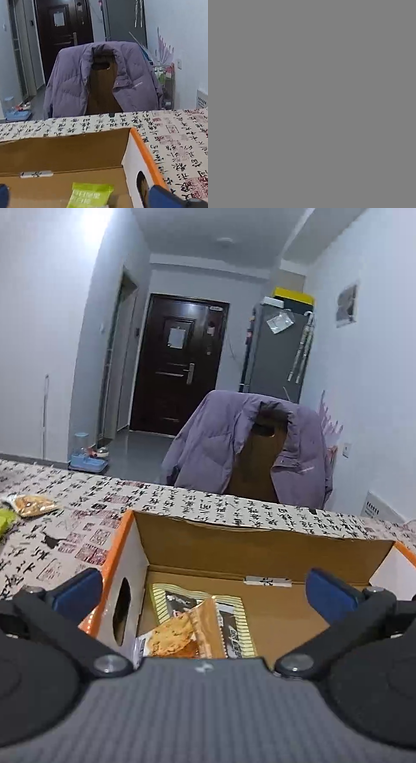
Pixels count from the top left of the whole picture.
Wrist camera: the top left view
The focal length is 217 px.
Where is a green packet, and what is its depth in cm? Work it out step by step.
Pixel: (89, 196)
Opposite edges: (70, 198), (108, 199)
Apparent size = √((108 − 70)² + (199 − 198)²) = 38 px
Real size ≈ 4.8 cm
Distance from the camera = focal length × real size ÷ apparent size = 217 × 4.8 ÷ 38 = 27.4 cm
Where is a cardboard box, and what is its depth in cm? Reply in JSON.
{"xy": [38, 152], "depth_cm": 34.1}
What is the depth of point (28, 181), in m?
0.344
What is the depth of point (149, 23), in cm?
235.1
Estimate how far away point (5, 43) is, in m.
2.842
